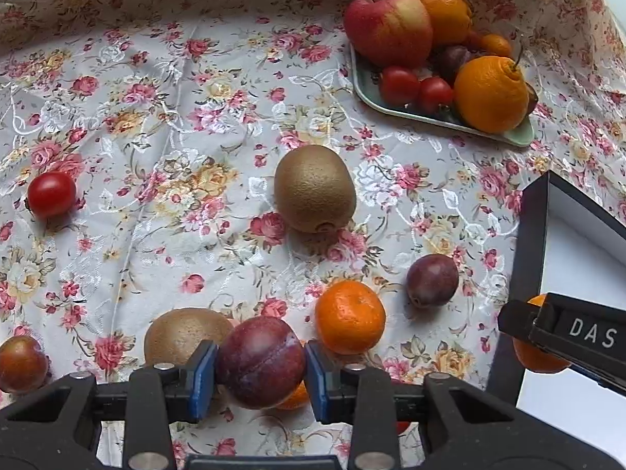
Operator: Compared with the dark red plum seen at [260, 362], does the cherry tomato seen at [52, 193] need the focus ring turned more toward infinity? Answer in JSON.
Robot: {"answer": "yes"}
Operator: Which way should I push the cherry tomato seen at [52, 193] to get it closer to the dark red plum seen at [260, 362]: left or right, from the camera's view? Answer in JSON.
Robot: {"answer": "right"}
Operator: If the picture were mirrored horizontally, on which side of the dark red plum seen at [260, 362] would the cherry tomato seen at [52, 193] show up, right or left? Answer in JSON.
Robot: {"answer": "right"}
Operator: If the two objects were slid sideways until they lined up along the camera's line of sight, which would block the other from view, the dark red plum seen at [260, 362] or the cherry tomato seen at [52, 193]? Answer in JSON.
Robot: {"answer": "the dark red plum"}
